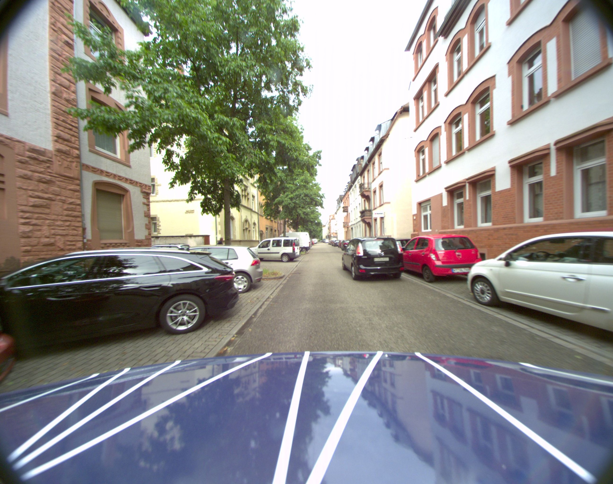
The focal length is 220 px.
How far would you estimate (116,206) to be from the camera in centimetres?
898

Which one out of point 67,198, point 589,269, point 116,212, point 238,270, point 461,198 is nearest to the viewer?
point 589,269

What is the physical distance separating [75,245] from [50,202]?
1450mm

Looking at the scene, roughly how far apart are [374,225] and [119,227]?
77.4ft

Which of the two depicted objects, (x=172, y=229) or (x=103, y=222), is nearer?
(x=103, y=222)

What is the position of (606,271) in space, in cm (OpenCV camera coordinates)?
(384, 35, 277)

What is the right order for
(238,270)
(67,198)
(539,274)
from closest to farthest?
(539,274)
(238,270)
(67,198)

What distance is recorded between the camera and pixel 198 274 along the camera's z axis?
12.8 ft

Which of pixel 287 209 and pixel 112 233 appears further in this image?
pixel 287 209

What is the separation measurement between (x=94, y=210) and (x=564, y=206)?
49.8 ft

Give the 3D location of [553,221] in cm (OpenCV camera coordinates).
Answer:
(707, -66, 619)

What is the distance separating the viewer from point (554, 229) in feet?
19.9

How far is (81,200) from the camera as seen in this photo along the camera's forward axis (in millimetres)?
7451

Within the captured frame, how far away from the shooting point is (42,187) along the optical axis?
6240 mm

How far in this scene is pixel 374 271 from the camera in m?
6.79

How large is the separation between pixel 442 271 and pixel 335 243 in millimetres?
39627

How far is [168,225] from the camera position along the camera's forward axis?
61.7 feet

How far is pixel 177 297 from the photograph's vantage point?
3.49 m

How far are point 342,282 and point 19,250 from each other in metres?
9.53

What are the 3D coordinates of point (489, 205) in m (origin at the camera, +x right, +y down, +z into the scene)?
(7.82, -1.66, 9.25)

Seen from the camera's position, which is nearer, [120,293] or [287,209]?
[120,293]

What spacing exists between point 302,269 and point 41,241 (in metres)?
10.1

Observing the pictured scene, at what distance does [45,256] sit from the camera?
6.31 metres
